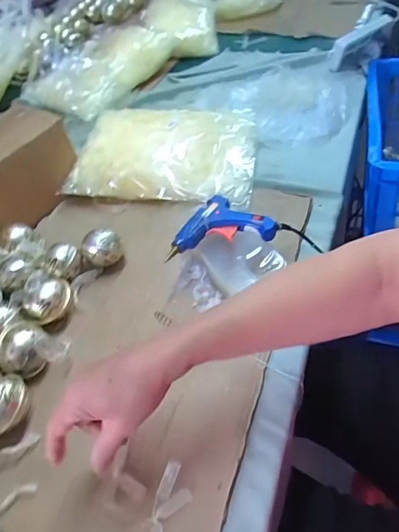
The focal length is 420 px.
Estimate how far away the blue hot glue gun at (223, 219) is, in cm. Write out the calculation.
Endpoints: (171, 246), (279, 225)
Actual size ≈ 14.2 cm
Apparent size = √((279 - 171)² + (246 - 225)²) = 110 px
Depth = focal length × actual size / apparent size = 420 × 14.2 / 110 = 54.2 cm
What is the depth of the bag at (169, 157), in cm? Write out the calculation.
Endpoints: (79, 152), (255, 163)
Actual size ≈ 29.7 cm
Apparent size = √((255 - 79)² + (163 - 152)²) = 176 px
Depth = focal length × actual size / apparent size = 420 × 29.7 / 176 = 70.9 cm
